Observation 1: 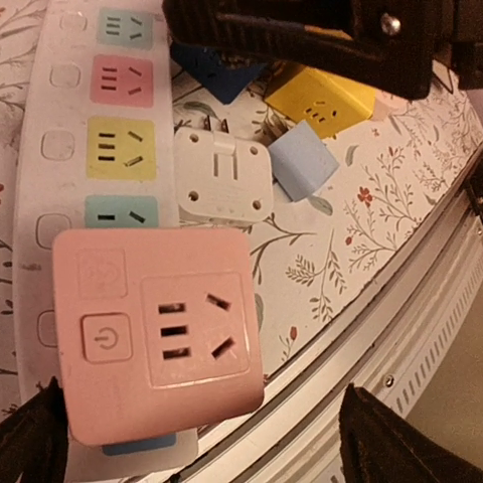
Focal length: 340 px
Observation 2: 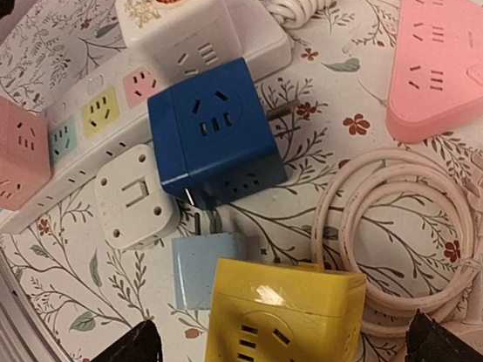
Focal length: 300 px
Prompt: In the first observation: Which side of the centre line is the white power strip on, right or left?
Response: left

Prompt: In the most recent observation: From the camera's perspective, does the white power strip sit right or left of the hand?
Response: left

